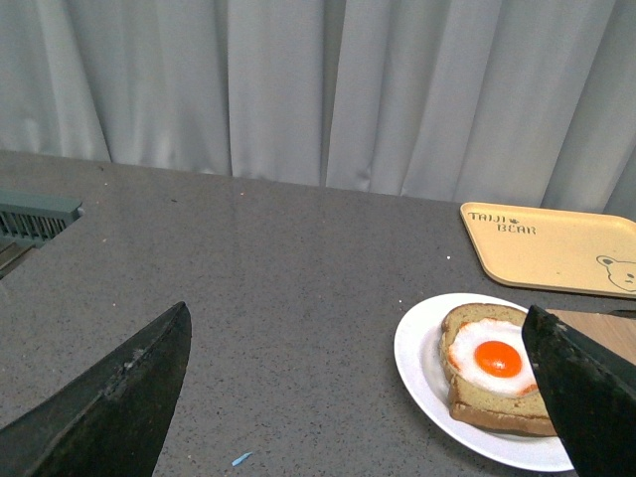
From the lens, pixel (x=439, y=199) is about 28.9 inches away.
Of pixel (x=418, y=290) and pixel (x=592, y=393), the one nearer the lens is pixel (x=592, y=393).
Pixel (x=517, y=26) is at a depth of 22.4 inches.
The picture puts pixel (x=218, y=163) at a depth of 30.8 inches.
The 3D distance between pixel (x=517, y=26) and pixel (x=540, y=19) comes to 1.2 inches.
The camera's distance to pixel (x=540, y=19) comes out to 22.0 inches.
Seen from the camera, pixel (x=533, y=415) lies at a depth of 13.2 inches.
